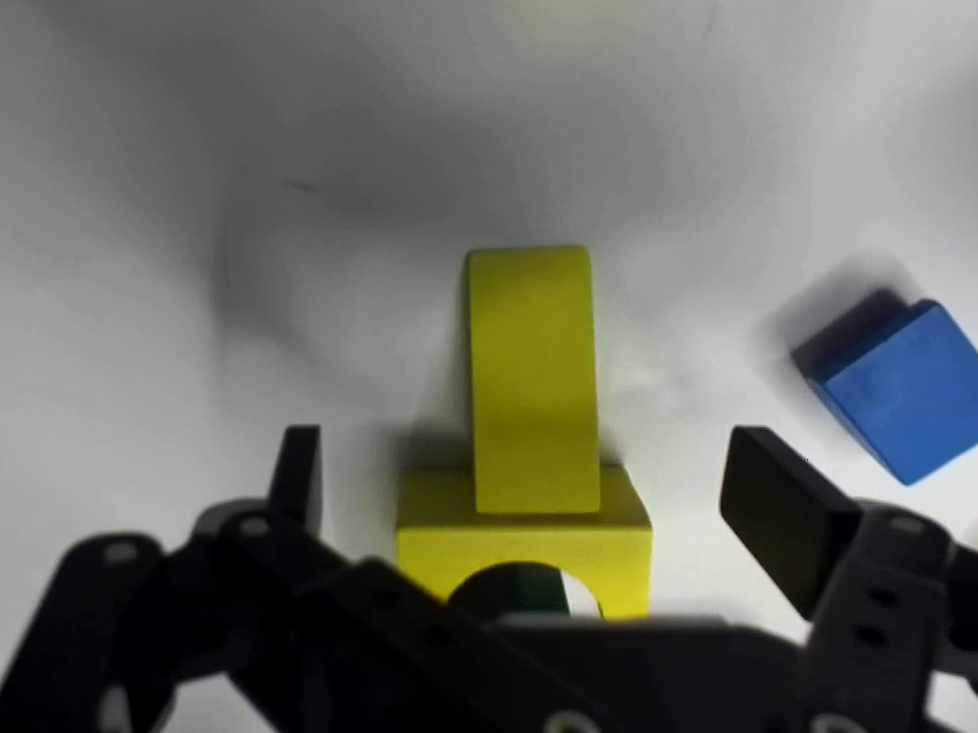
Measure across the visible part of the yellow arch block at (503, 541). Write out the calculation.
Actual size ≈ 6.0 cm
Endpoints: (395, 541), (651, 541)
Size in pixels = 651 - 395 = 256 px
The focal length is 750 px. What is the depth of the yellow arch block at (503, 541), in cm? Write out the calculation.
Distance = focal length · actual size / size in pixels = 750 · 6.0 / 256 = 17.6 cm
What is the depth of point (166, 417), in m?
0.207
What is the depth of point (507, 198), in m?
0.181
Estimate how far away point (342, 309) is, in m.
0.194
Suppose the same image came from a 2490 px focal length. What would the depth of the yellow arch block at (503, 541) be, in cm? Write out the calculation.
Distance = focal length · actual size / size in pixels = 2490 · 6.0 / 256 = 58.4 cm
